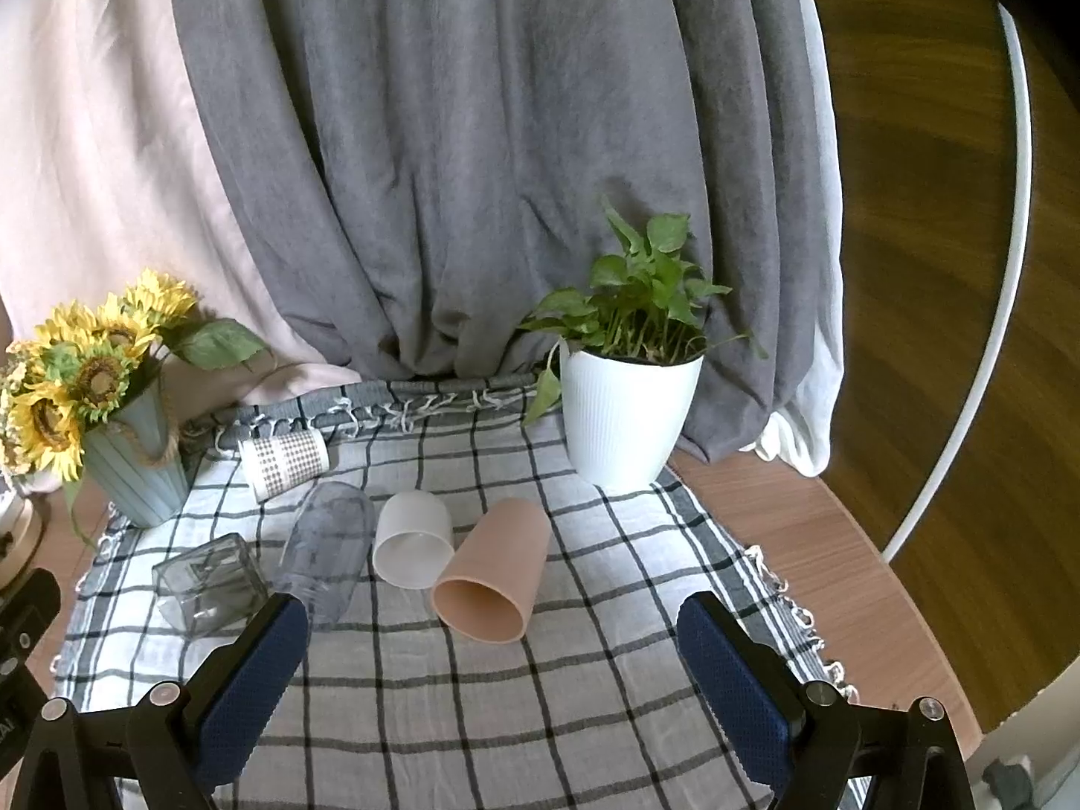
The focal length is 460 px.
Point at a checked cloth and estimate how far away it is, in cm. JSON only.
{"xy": [425, 773], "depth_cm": 26.0}
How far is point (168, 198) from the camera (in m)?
0.354
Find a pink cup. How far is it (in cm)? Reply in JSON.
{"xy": [503, 578], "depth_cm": 31.3}
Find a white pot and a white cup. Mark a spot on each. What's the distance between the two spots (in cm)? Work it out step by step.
White pot: at (623, 410), depth ≈ 39.9 cm
White cup: at (412, 544), depth ≈ 35.9 cm
Difference across the image ≈ 21.4 cm
Depth difference = 39.9 − 35.9 = 4.0 cm
Total distance = √(difference across the image² + depth difference²) = √(21.4² + 4.0²) = 21.8 cm
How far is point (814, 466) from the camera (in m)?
0.476
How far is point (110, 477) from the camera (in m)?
0.372
